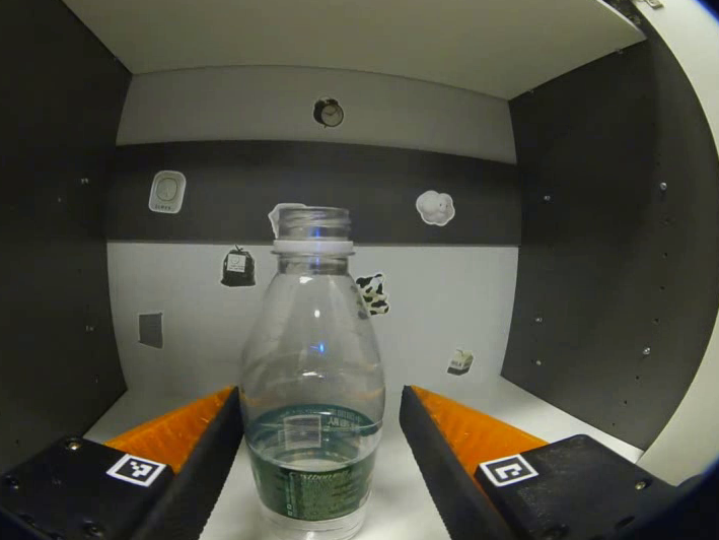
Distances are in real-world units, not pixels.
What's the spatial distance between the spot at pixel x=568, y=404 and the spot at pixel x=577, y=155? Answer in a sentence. The 3D distance between the spot at pixel x=568, y=404 and the spot at pixel x=577, y=155 comes to 316 millimeters.
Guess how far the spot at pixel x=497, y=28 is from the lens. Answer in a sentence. The distance from the camera to the spot at pixel x=497, y=28 is 205 millimeters.
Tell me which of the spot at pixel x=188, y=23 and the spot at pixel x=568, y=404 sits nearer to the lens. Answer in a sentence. When the spot at pixel x=188, y=23 and the spot at pixel x=568, y=404 are compared by distance to the camera, the closer is the spot at pixel x=188, y=23.
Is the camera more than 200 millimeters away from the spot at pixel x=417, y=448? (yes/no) no
